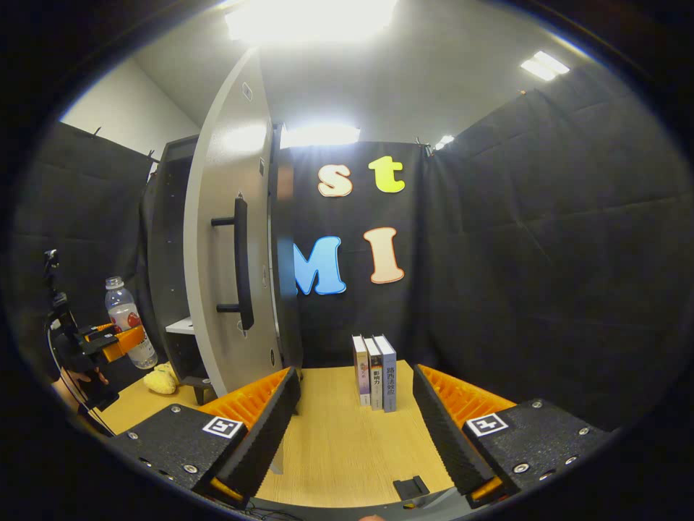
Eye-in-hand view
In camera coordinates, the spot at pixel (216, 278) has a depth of 8 in.
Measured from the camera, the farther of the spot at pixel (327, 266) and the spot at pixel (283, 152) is the spot at pixel (327, 266).
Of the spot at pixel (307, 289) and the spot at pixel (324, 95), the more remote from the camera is the spot at pixel (324, 95).
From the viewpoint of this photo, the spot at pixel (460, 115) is 72 in away.
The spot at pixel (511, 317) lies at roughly 24 in from the camera.
